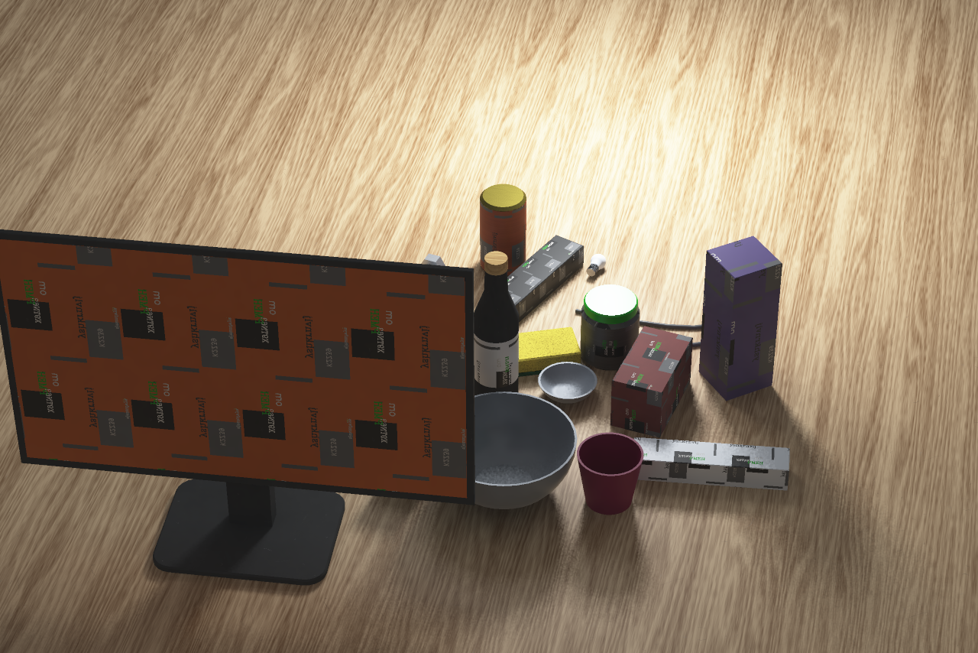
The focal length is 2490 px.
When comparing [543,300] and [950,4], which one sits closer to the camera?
[543,300]

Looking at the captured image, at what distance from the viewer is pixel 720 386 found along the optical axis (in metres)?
3.35

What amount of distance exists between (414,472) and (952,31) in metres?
1.53

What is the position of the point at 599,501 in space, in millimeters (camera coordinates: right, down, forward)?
(140, 221, 3154)

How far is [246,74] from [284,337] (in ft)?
3.82

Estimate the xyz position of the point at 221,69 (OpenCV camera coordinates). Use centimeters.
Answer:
(-43.1, -41.4, 402.3)

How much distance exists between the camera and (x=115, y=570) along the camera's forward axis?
3.09 metres

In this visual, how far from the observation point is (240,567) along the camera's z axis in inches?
121.23

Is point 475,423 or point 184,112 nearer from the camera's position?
point 475,423

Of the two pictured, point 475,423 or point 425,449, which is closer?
point 425,449

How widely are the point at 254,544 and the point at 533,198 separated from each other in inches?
33.60

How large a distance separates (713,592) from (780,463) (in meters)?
0.23

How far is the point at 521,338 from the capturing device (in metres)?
3.41

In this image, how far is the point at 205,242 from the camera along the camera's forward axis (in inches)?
143.45

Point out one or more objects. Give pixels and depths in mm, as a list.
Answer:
- cup (609, 471): 3204 mm
- box (651, 381): 3261 mm

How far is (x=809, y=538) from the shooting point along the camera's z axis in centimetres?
313.4

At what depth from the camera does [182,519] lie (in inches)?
124.01

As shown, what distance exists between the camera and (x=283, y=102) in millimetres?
3945
